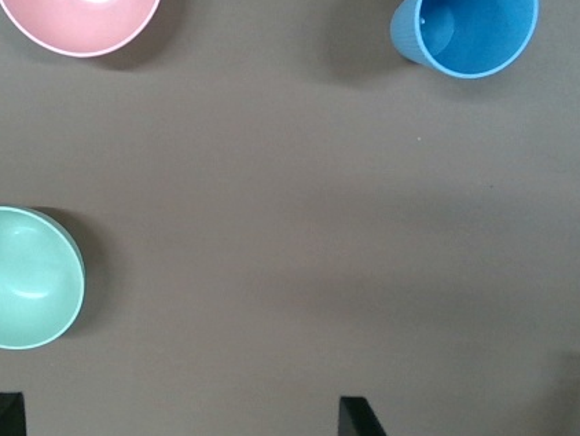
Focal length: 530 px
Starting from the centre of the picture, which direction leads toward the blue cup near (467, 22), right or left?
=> Right.
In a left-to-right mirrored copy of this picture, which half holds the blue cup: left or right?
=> Left.
